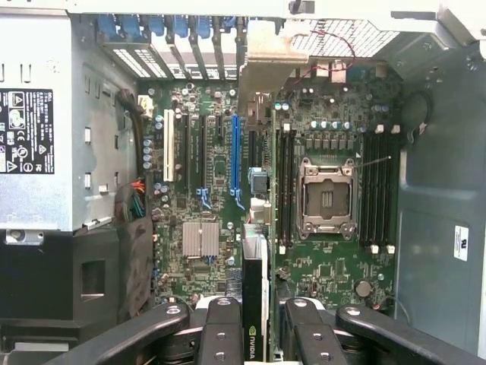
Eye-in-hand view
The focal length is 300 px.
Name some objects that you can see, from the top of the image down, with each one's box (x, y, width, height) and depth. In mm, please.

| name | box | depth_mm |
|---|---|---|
| green computer motherboard | [141, 67, 260, 242] | 377 |
| white pci slot | [163, 110, 12, 72] | 363 |
| blue pcie slot | [230, 115, 15, 95] | 369 |
| black ram slot | [181, 115, 10, 74] | 370 |
| black ram slot | [199, 116, 8, 72] | 371 |
| black ram slot | [216, 116, 8, 27] | 368 |
| black ram slot | [248, 131, 8, 36] | 372 |
| black ram slot | [284, 131, 11, 116] | 374 |
| black ram slot | [276, 131, 10, 113] | 370 |
| black ram slot | [372, 135, 11, 108] | 376 |
| black ram slot | [364, 135, 10, 111] | 378 |
| black ram slot | [383, 135, 16, 108] | 375 |
| black ram slot | [359, 136, 10, 110] | 378 |
| black ram slot | [380, 138, 11, 106] | 378 |
| silver cpu socket | [297, 157, 61, 83] | 376 |

